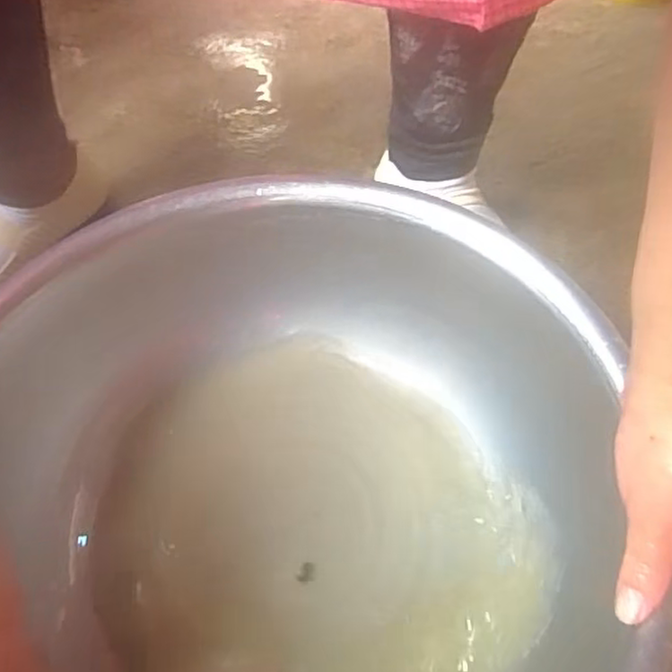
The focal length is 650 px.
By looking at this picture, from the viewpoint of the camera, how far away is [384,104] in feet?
2.581

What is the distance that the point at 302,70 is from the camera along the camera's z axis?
84.9 cm

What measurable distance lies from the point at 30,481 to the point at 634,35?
0.853m

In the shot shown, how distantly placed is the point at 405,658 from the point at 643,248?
0.974 feet

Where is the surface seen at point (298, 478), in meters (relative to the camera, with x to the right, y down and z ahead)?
(-0.031, 0.115, 0.510)

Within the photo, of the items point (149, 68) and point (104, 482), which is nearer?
point (104, 482)

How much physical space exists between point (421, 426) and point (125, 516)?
233 mm

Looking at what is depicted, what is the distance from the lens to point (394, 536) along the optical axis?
0.481 metres

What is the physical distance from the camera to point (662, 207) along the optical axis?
0.918 ft

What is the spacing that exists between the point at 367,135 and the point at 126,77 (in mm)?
363

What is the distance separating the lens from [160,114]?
80.0 centimetres

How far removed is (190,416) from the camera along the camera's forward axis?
0.510 metres

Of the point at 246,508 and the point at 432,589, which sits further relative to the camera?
the point at 246,508

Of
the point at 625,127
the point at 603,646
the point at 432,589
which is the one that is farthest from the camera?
the point at 625,127

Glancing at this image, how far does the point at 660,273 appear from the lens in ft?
0.936

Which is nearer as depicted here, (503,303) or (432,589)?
(432,589)

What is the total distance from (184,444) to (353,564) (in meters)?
0.158

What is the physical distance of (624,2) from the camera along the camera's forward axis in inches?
33.63

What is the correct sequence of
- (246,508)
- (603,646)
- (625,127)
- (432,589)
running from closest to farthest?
(603,646) < (432,589) < (246,508) < (625,127)

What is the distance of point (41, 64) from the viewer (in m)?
0.531

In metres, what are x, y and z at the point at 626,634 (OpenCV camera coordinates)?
(0.160, 0.167, 0.355)

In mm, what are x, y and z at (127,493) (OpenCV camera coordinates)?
(-152, 116, 467)

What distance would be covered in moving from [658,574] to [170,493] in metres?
0.329
